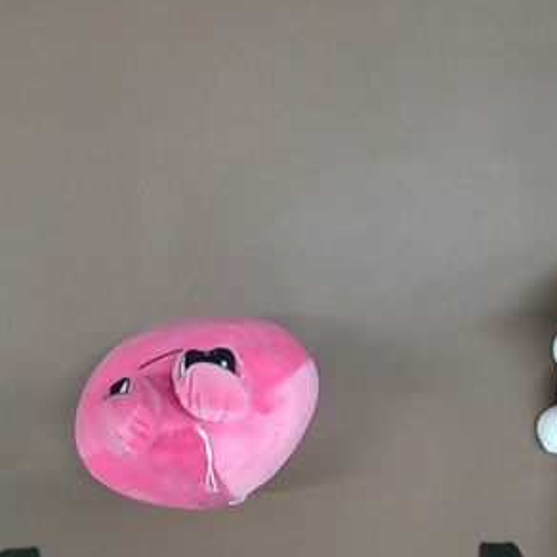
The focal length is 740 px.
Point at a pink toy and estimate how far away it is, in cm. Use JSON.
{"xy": [197, 409], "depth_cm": 47.6}
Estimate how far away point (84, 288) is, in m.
0.655
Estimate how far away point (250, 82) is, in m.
0.654
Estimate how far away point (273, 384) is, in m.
0.531
